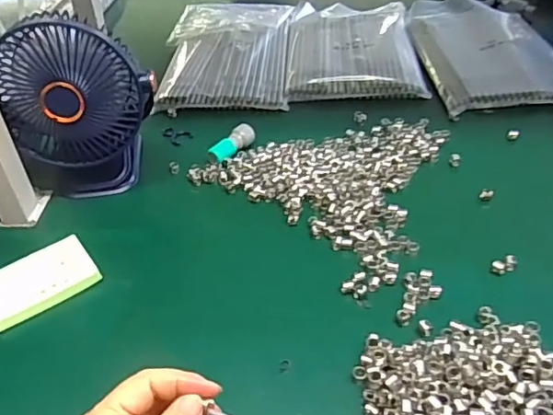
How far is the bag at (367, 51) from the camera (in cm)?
83.0
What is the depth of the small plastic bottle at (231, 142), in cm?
63.1
